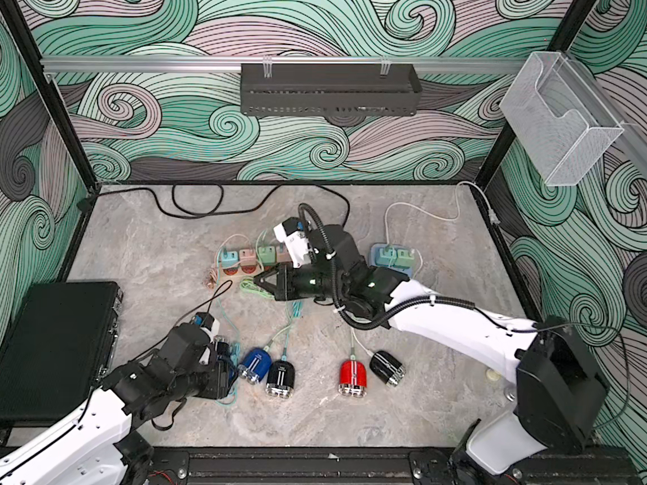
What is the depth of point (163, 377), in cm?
62.6
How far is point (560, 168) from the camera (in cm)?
82.0
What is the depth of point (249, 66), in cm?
96.4
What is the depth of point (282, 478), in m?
0.755
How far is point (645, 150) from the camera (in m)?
0.716
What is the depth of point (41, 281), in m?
1.017
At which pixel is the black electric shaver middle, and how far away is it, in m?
(281, 379), 0.835 m
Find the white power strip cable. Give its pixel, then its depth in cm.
(495, 219), 118.8 cm
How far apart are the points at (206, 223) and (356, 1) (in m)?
0.654
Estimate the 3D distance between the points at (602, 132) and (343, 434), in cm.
76.5
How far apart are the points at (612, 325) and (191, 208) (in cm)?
99.8
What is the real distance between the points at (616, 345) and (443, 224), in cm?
45.0
